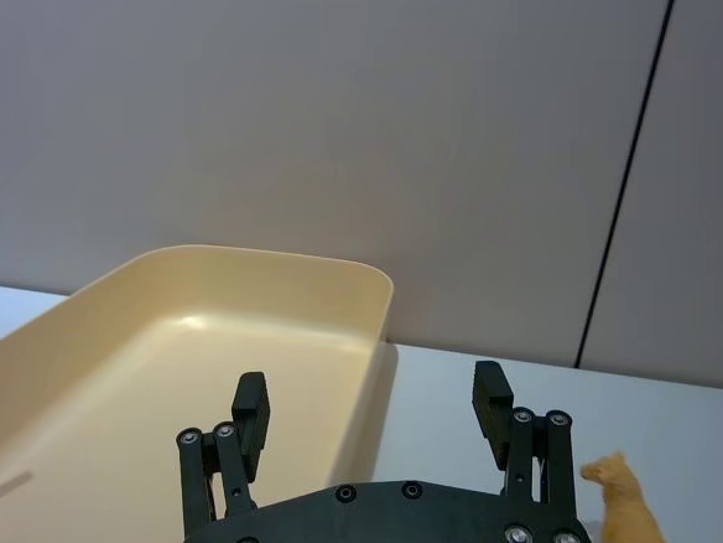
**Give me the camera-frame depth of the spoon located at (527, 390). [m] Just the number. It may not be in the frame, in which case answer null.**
null

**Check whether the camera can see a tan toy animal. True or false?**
true

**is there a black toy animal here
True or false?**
false

